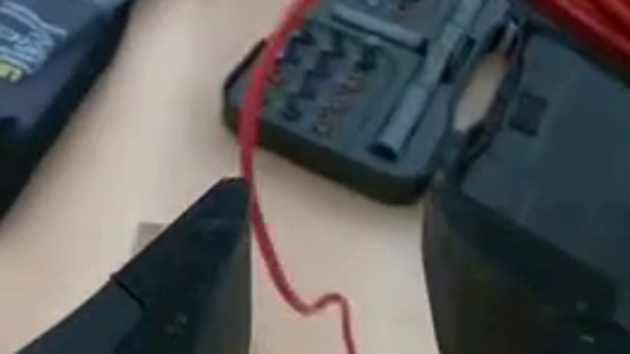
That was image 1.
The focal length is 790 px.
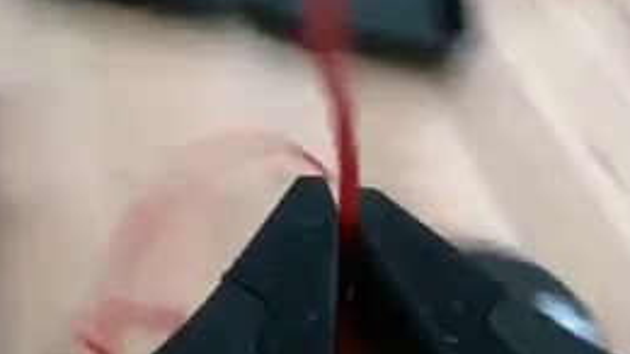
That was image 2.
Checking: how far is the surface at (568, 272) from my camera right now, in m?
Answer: 0.281 m.
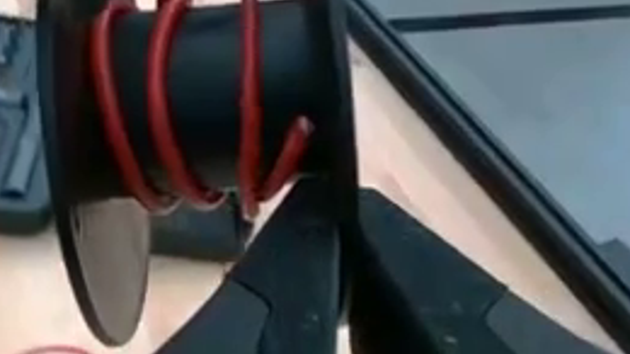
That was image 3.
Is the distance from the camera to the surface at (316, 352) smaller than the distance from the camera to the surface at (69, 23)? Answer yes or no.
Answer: Yes.
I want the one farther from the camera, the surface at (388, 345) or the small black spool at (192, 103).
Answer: The small black spool at (192, 103).
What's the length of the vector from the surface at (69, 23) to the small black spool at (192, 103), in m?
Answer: 0.021 m.
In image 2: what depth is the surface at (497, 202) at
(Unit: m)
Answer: 0.292 m.
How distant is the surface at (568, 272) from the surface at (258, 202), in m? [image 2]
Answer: 0.109 m.
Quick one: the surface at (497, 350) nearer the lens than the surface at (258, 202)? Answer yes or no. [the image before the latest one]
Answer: Yes.
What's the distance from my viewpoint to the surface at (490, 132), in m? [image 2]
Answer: 0.312 m.
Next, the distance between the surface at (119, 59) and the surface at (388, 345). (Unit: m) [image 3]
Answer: 0.059 m.
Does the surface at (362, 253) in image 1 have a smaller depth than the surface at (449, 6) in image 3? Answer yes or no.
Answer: Yes.
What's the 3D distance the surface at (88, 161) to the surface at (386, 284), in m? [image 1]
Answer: 0.124 m.
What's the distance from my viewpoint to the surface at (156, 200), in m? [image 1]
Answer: 0.302 m.
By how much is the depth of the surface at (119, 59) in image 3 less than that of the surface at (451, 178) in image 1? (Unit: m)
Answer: 0.200 m.
